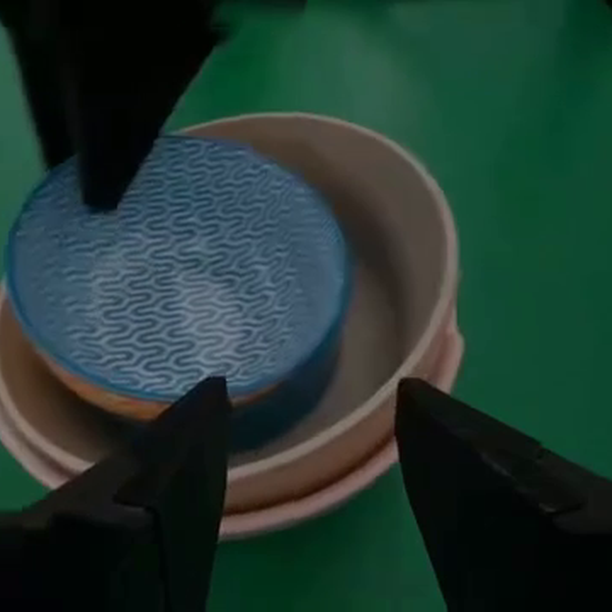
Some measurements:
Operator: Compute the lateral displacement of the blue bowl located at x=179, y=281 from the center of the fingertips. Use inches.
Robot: 1.6in left
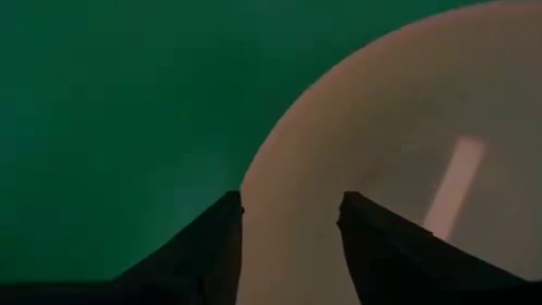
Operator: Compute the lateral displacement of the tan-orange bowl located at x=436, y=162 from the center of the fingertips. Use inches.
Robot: 2.5in right
